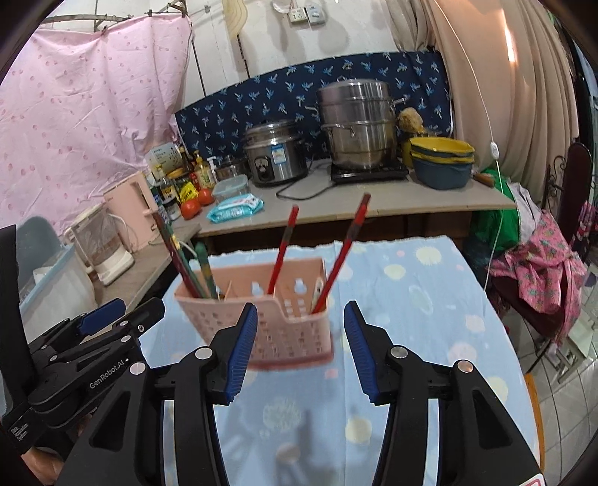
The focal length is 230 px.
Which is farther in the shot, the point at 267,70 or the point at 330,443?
the point at 267,70

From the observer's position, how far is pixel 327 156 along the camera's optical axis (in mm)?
1137

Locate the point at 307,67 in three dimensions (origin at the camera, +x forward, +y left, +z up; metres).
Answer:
(0.831, -0.032, 0.858)

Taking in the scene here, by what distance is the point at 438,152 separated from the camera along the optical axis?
556 millimetres

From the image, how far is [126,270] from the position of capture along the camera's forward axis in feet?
1.853

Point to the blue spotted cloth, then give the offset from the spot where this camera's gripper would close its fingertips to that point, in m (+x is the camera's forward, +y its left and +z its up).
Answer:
(411,299), offset (0.236, -0.191, -0.047)

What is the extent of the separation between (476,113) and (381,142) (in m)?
0.570

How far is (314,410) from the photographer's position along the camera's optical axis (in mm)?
245

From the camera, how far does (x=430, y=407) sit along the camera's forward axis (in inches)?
8.11

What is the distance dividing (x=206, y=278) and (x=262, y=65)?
124.7 centimetres

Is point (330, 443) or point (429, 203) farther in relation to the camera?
point (429, 203)

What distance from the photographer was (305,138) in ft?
3.531

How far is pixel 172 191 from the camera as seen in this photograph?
3.070 feet

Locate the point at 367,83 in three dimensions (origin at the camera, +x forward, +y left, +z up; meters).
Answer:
(0.586, -0.217, 0.545)

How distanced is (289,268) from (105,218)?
26.52 inches

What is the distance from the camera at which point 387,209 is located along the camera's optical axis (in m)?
0.596

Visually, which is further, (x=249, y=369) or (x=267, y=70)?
(x=267, y=70)

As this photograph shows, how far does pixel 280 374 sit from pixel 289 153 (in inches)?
31.56
